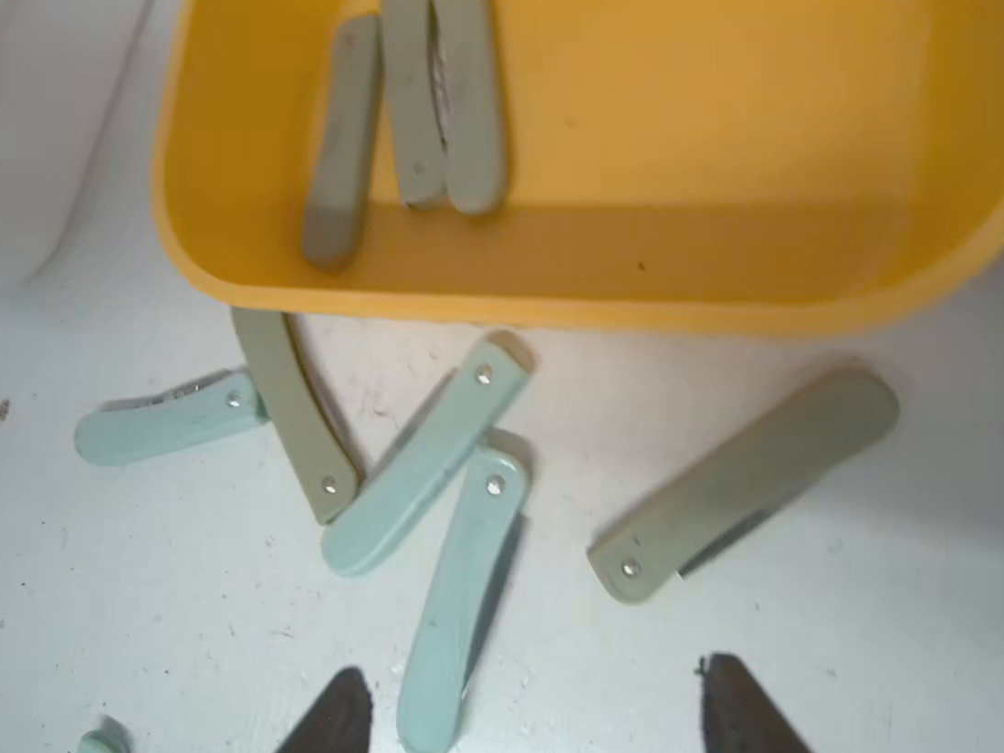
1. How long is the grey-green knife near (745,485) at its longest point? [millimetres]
98
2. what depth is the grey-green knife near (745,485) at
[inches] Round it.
7
